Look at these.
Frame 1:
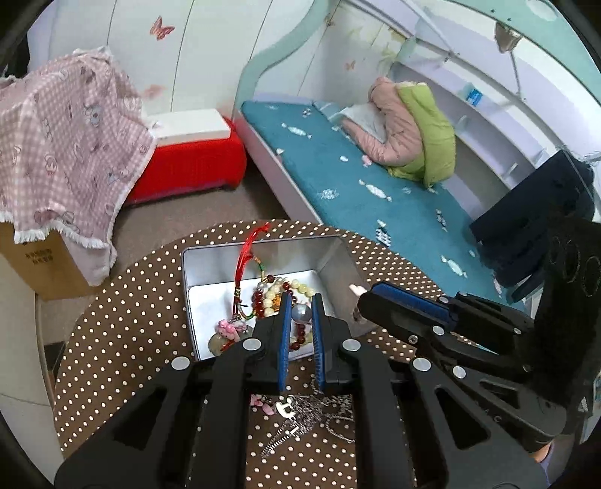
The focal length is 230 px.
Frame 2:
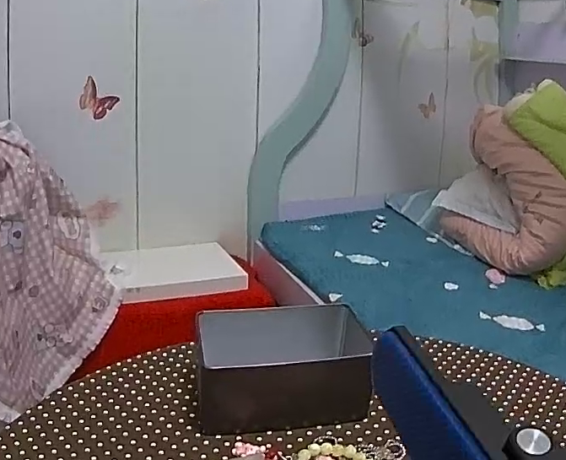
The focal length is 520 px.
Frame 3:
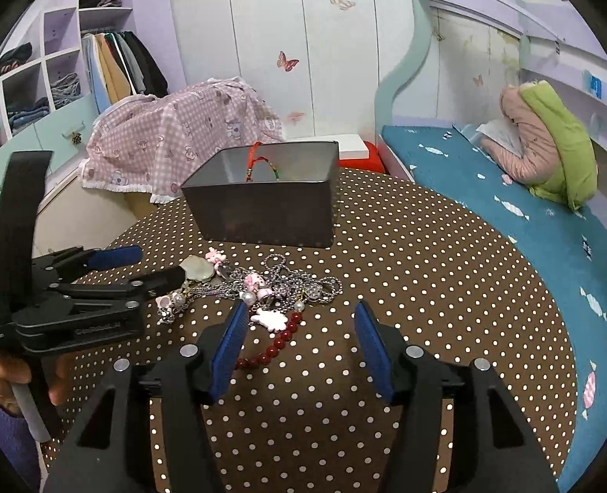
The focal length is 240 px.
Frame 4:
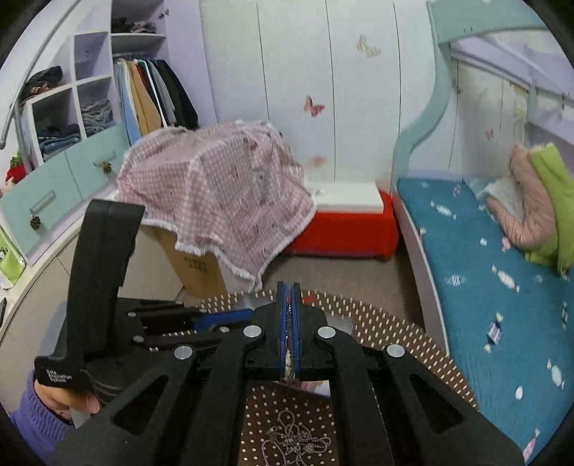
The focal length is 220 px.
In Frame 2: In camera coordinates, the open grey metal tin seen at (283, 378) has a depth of 39 centimetres.
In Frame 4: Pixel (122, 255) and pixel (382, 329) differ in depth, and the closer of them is pixel (122, 255).
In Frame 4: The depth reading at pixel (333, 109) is 112 centimetres.
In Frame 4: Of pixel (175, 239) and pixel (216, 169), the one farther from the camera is pixel (175, 239).
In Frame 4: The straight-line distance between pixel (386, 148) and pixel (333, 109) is 40 centimetres.
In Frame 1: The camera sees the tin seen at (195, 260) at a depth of 17 centimetres.
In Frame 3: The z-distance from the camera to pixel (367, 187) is 29 centimetres.
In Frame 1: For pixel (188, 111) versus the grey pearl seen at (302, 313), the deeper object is pixel (188, 111).
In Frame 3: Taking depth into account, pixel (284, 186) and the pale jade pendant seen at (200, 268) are 11 centimetres apart.
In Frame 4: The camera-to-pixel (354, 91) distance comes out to 102 centimetres.
